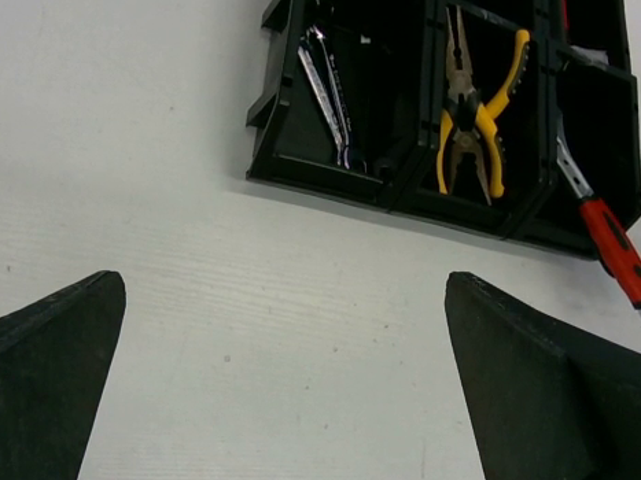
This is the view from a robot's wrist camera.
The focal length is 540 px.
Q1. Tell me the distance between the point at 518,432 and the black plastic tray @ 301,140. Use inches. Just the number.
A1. 14.1

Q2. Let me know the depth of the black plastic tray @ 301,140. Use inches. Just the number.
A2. 17.2

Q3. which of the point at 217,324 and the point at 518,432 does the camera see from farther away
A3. point at 217,324

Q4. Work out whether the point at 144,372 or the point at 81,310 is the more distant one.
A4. point at 144,372

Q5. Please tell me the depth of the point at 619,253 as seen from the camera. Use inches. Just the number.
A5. 18.7

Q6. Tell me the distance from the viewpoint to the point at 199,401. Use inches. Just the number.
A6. 14.4

